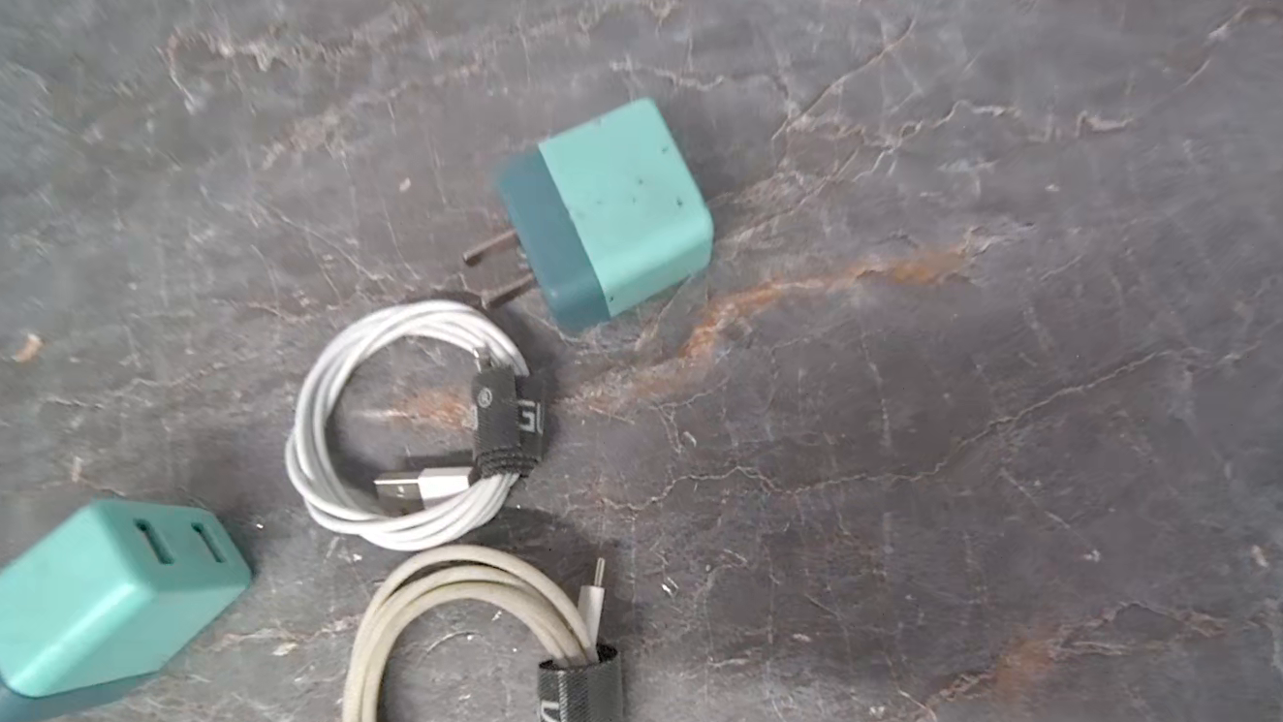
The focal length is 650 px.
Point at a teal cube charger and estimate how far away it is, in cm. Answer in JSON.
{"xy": [73, 625], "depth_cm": 13.9}
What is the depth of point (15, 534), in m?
0.185
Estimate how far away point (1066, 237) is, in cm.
18.1
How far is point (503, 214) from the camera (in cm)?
19.2
